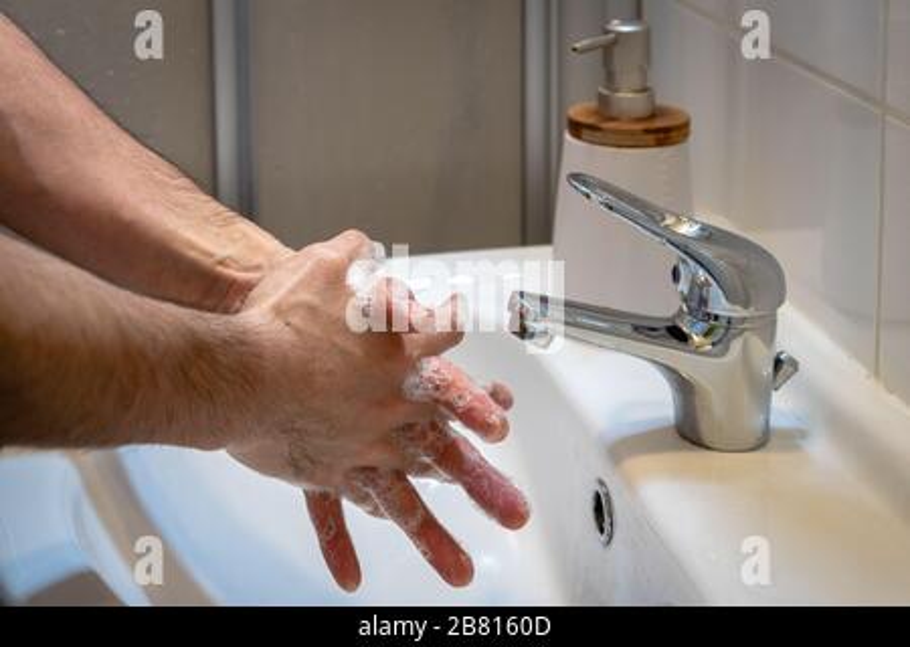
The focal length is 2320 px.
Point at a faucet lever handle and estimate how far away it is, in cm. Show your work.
Location: (700, 255)
Endpoints: (569, 174), (779, 306)
Size in the image = sqrt((779 - 569)^2 + (306 - 174)^2) = 248 px
True size ≈ 12.5 cm
Distance = focal length * true size / size in the image = 2320 * 12.5 / 248 = 116.9 cm
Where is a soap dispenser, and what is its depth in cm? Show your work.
Location: (627, 164)
Endpoints: (617, 308), (627, 21)
Size in the image = sqrt((627 - 617)^2 + (308 - 21)^2) = 287 px
True size ≈ 16.3 cm
Distance = focal length * true size / size in the image = 2320 * 16.3 / 287 = 131.8 cm
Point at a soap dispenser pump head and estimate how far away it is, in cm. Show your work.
Location: (623, 69)
Endpoints: (617, 21), (629, 118)
Size in the image = sqrt((629 - 617)^2 + (118 - 21)^2) = 98 px
True size ≈ 5.5 cm
Distance = focal length * true size / size in the image = 2320 * 5.5 / 98 = 130.2 cm
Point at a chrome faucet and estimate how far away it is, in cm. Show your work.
Location: (696, 332)
Endpoints: (569, 182), (769, 393)
Size in the image = sqrt((769 - 569)^2 + (393 - 182)^2) = 291 px
True size ≈ 14.8 cm
Distance = focal length * true size / size in the image = 2320 * 14.8 / 291 = 118.0 cm
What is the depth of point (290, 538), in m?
1.360
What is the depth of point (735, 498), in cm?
115.7
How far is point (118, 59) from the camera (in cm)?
150.2
